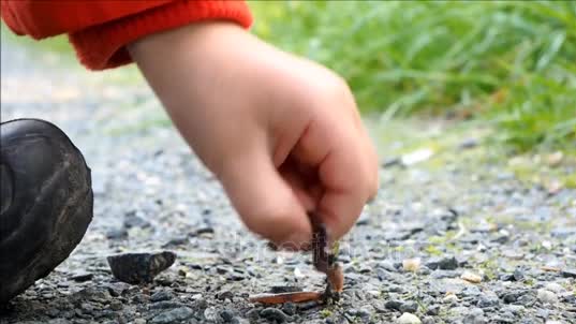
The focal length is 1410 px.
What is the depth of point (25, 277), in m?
0.480
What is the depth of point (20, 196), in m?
0.463
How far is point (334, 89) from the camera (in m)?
0.426
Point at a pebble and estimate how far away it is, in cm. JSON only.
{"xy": [139, 266], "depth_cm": 54.9}
